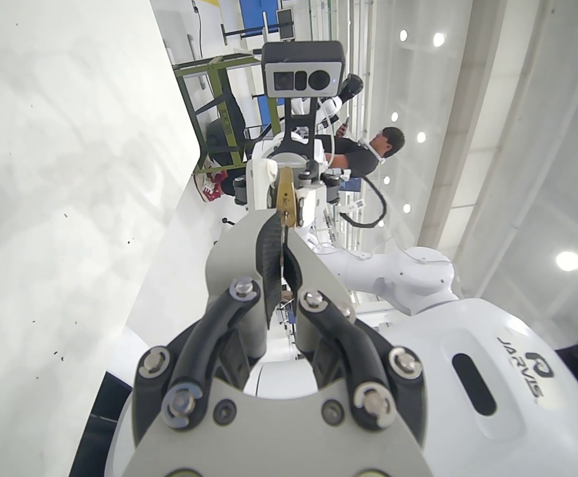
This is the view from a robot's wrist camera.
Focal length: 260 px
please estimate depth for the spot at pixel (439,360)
The depth is 0.317 metres.
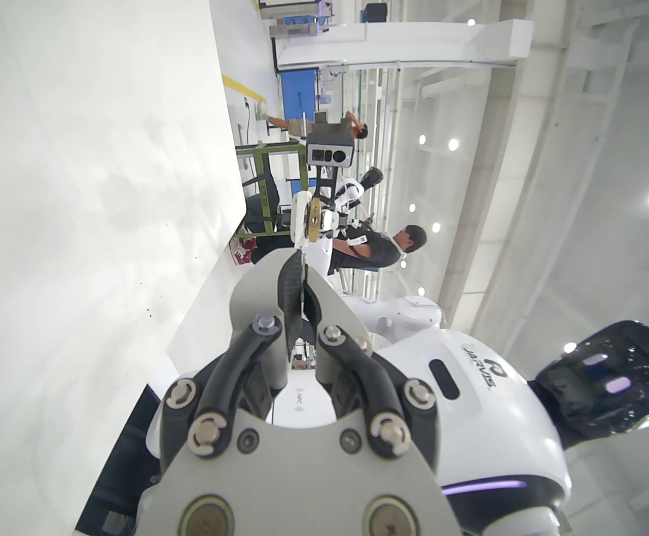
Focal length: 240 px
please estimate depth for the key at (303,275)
The depth is 0.123 metres.
